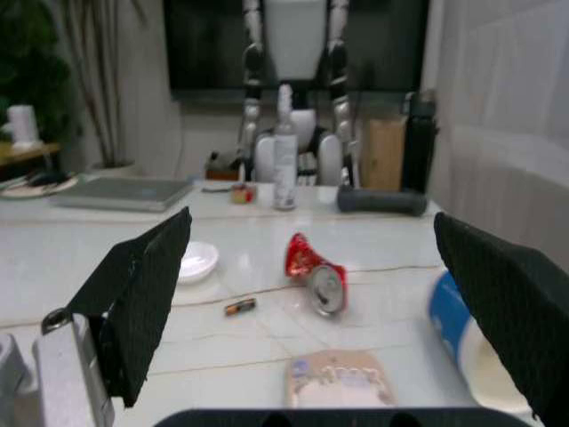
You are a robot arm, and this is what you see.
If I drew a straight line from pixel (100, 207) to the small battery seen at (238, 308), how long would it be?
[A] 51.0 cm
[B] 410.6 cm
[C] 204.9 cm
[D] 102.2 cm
A
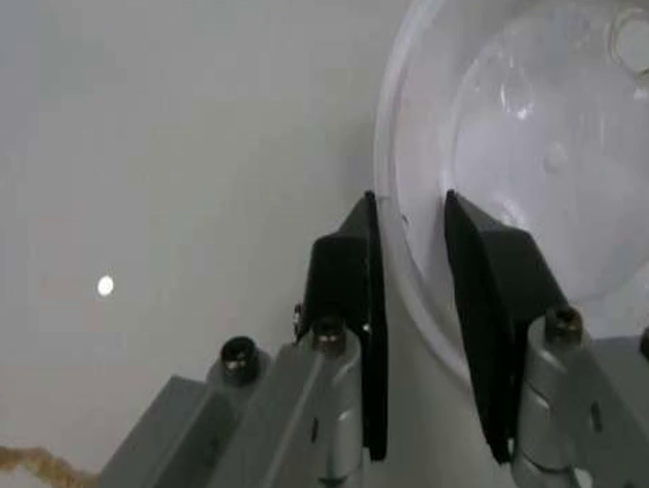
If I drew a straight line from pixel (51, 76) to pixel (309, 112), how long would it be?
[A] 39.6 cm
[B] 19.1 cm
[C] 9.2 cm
C
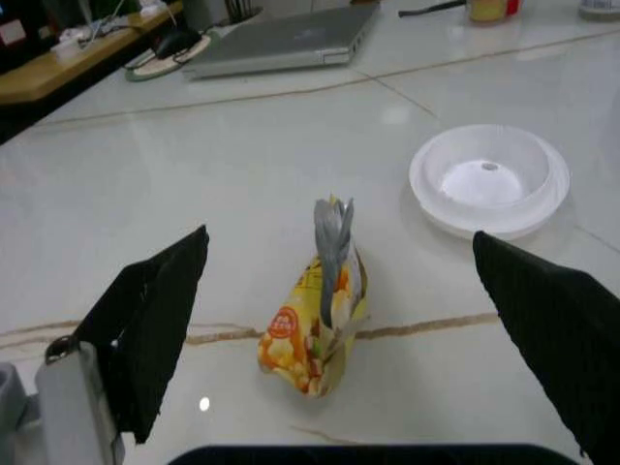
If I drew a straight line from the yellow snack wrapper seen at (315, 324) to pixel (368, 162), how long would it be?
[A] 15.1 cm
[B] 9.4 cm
A
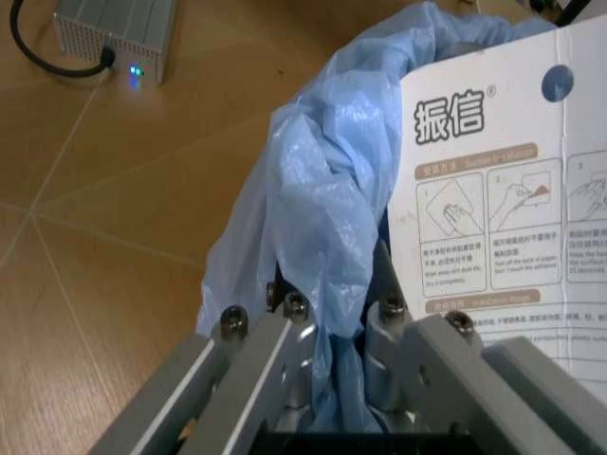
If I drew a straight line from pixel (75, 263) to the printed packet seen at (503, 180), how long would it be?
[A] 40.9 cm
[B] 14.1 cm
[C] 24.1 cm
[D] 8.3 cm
A
